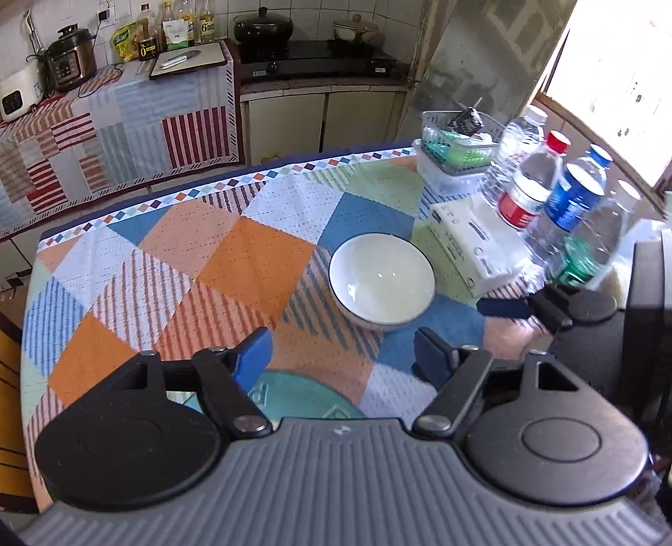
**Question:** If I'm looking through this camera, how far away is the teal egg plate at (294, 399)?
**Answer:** It's 26.6 centimetres away.

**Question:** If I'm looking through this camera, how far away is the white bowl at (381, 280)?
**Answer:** It's 37.2 centimetres away.

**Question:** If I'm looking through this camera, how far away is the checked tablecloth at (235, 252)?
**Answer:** It's 40.8 centimetres away.

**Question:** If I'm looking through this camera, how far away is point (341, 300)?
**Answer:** It's 31.8 centimetres away.

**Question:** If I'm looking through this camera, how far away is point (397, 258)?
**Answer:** It's 37.0 centimetres away.

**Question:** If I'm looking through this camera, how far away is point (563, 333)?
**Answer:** It's 17.4 centimetres away.

